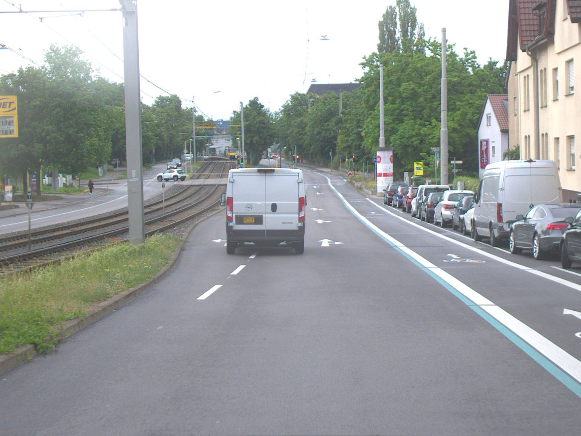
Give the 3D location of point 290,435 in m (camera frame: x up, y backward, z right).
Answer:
(-1.40, -8.07, 0.00)

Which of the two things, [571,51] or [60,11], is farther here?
[571,51]

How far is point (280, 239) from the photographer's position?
3095cm

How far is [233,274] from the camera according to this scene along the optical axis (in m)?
24.4

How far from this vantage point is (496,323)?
592 inches

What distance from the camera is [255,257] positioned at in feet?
99.9

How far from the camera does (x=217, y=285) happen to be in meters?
21.5

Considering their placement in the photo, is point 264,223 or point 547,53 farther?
point 547,53

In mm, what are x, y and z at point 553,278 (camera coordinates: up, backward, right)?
(-1149, -23535, 4998)

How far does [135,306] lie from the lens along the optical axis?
17.2 metres

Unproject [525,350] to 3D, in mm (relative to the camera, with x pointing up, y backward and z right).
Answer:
(-1309, -12389, 2348)

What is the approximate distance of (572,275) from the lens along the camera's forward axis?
2448cm

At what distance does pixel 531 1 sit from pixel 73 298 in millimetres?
50599

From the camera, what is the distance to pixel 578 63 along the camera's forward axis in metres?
53.3

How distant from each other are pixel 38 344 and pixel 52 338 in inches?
14.4

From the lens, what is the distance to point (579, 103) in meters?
53.0

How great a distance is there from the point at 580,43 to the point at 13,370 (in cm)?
4458

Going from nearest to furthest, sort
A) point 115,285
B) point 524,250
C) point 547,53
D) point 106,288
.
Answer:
point 106,288 < point 115,285 < point 524,250 < point 547,53

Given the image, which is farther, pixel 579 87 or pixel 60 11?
pixel 579 87

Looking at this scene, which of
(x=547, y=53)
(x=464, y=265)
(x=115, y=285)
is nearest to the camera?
(x=115, y=285)

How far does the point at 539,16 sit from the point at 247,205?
3637 centimetres

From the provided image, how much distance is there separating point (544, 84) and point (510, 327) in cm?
4978

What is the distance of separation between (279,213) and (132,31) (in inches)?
227
